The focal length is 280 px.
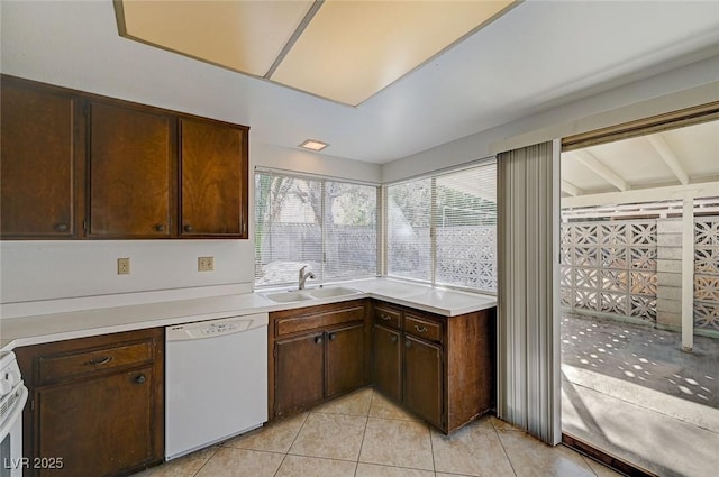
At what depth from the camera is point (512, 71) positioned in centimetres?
152

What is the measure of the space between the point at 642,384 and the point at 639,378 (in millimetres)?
71

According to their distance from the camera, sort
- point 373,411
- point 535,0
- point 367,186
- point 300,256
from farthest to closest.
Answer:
point 367,186 > point 300,256 > point 373,411 > point 535,0

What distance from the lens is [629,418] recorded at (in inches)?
79.0

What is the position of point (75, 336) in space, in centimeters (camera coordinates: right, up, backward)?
(-150, -52, -148)

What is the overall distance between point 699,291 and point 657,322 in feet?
1.68

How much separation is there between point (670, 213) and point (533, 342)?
1508 millimetres

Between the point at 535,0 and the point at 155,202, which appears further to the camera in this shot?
the point at 155,202

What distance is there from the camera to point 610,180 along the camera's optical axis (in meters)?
2.51

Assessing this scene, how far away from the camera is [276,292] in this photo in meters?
2.62

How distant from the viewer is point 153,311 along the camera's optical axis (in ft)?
6.18

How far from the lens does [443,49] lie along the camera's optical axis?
1269 millimetres

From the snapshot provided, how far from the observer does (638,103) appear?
1.46 meters

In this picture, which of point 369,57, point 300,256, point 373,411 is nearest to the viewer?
point 369,57

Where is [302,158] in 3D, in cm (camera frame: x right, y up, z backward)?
(-59, 83, -293)

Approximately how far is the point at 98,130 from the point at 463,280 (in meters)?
2.96

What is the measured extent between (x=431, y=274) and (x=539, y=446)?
1.55m

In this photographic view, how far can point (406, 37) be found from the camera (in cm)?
118

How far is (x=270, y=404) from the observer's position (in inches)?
81.8

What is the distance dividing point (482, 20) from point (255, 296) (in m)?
2.33

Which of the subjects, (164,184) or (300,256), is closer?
(164,184)

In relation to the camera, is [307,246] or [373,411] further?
[307,246]

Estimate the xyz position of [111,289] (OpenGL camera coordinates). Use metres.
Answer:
(-1.76, -0.36, -1.99)
